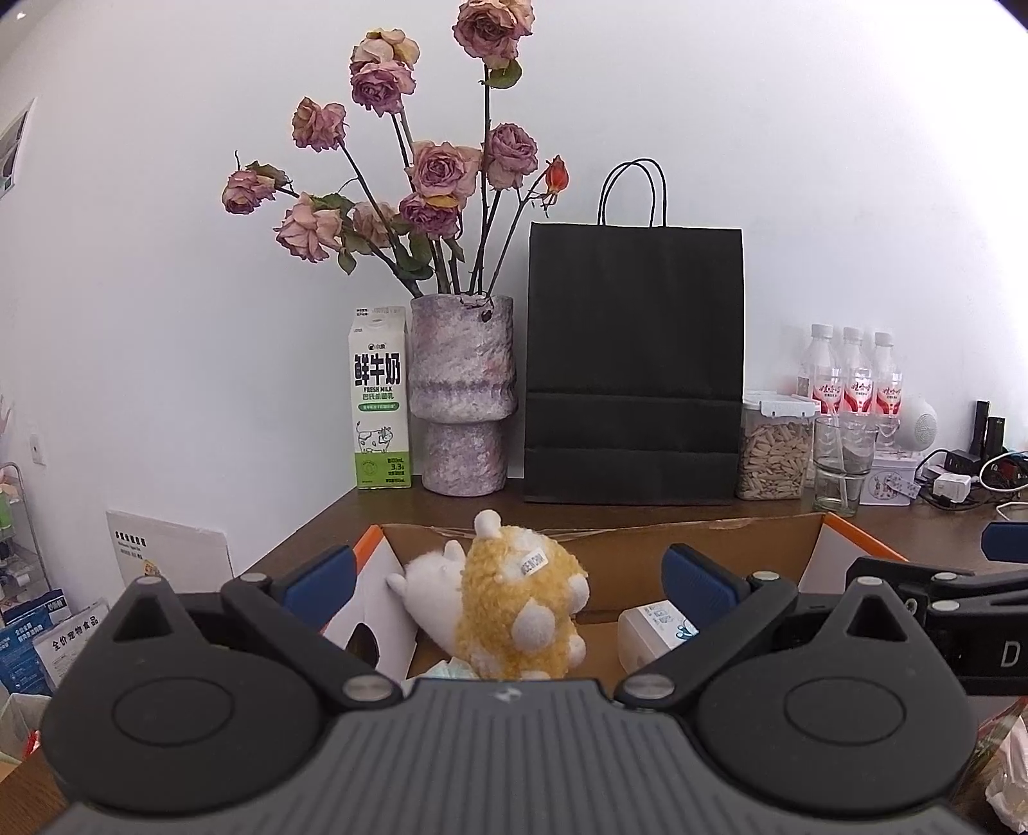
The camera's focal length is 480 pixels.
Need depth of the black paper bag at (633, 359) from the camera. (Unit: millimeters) 530 mm
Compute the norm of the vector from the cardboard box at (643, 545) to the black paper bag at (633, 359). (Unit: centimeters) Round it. 28 cm
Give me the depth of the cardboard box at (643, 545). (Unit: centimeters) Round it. 31 cm
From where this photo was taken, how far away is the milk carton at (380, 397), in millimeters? 590 mm
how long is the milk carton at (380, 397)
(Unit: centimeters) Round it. 24 cm
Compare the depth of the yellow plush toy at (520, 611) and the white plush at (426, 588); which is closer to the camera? The yellow plush toy
